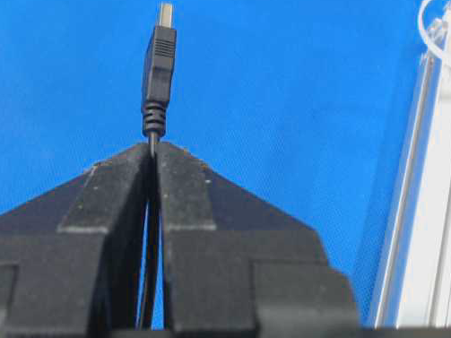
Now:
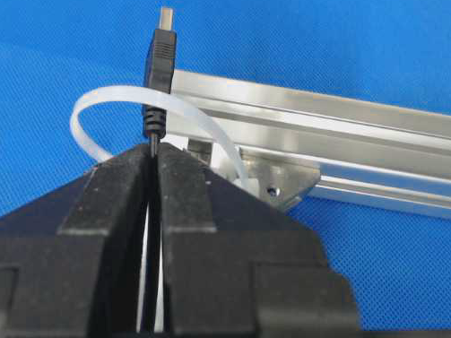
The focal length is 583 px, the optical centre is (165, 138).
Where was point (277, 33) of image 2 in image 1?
out of view
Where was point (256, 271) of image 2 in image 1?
on the gripper
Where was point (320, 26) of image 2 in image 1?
out of view
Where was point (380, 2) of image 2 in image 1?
out of view
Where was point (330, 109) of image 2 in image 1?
out of view
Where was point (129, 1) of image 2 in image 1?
out of view
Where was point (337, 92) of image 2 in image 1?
out of view
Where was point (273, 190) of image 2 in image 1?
out of view
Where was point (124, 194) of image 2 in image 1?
on the gripper
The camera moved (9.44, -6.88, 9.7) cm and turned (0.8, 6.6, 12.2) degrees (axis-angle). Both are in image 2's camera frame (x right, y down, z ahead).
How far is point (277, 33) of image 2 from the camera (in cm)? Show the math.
Match in image 1: out of view, so can't triangulate
Depth ≈ 26.5 cm
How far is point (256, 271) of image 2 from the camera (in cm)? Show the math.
Match in image 1: it moves with the camera, so can't triangulate
Depth ≈ 7.4 cm
